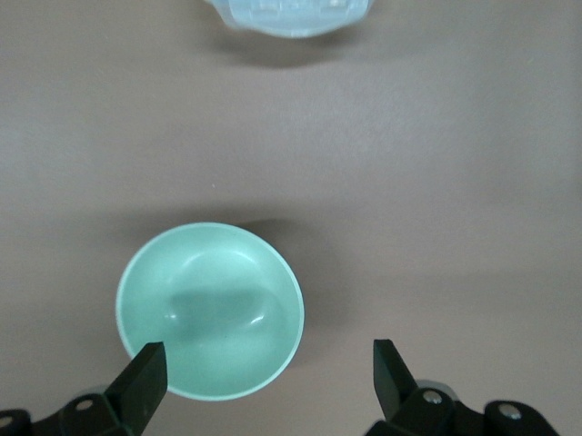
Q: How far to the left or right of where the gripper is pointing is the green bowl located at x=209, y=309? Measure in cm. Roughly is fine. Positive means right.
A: -6
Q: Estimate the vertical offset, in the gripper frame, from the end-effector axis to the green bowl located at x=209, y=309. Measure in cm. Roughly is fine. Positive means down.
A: 3
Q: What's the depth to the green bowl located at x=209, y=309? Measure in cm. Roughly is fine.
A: 30
